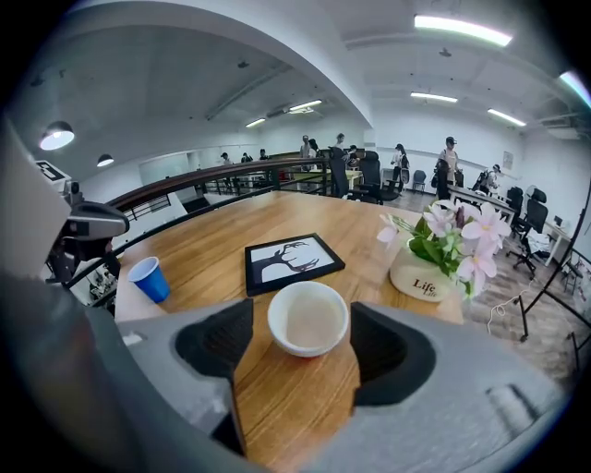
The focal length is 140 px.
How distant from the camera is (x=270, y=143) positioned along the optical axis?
552.5 centimetres

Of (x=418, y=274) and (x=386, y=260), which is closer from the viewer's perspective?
(x=418, y=274)

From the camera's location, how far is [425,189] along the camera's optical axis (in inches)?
149.09

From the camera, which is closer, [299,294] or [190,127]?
[299,294]

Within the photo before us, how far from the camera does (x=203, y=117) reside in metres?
3.89

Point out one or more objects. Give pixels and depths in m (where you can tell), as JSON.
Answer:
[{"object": "blue cup", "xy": [149, 278]}, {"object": "flower pot", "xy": [426, 276], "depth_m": 0.176}, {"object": "red cup", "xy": [307, 318], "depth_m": 0.131}]

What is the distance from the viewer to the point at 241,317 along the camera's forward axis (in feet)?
0.23

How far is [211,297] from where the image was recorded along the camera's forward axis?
228 millimetres

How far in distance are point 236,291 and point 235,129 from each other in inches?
290.64

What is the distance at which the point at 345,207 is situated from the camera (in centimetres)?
64.0

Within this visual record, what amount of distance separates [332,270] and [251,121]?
7439 mm

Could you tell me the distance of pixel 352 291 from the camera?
23.5 cm

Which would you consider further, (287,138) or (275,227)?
(287,138)

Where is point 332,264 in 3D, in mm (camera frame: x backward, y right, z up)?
(-289, 72, -68)

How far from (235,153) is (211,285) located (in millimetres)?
6603

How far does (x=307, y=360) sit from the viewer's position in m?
0.14

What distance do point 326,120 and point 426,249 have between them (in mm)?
6252

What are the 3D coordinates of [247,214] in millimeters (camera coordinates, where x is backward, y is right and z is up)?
(-618, -240, 82)
